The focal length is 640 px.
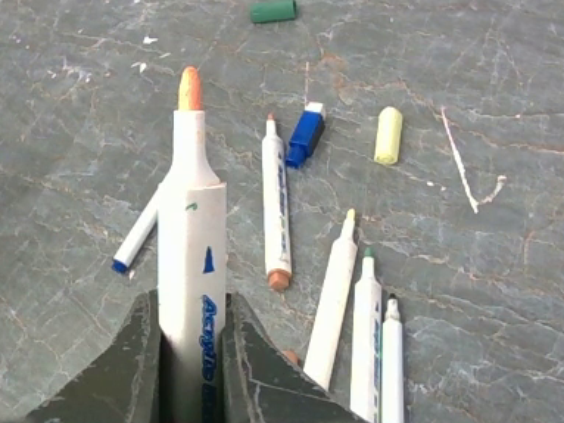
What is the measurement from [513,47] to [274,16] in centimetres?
14.7

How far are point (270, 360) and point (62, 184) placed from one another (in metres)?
0.333

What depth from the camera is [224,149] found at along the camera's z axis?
38.6cm

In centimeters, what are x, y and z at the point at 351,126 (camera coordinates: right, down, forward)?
(3.8, -4.9, 37.6)

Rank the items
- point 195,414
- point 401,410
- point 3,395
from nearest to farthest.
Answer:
point 195,414 < point 401,410 < point 3,395

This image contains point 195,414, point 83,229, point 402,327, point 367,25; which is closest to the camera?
point 195,414

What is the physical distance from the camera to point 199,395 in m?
0.111

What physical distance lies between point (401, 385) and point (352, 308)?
4.5cm

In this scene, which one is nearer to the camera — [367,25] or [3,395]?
[3,395]

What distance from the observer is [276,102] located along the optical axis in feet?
1.298

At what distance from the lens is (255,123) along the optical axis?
0.391m

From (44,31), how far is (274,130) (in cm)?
22.7

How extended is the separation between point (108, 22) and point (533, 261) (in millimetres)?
336

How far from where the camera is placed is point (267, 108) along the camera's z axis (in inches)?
15.58

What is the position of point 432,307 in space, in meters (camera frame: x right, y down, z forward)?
(0.070, 0.046, 0.313)

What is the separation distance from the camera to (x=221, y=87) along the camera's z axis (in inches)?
16.21

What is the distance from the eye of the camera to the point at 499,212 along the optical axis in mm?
330

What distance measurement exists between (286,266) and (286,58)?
0.149 metres

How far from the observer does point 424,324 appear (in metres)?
0.310

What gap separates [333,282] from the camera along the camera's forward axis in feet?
1.058

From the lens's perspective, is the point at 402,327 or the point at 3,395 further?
the point at 3,395

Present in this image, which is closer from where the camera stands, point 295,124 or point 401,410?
point 401,410

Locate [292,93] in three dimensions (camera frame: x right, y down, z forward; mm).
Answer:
(5, -72, 397)
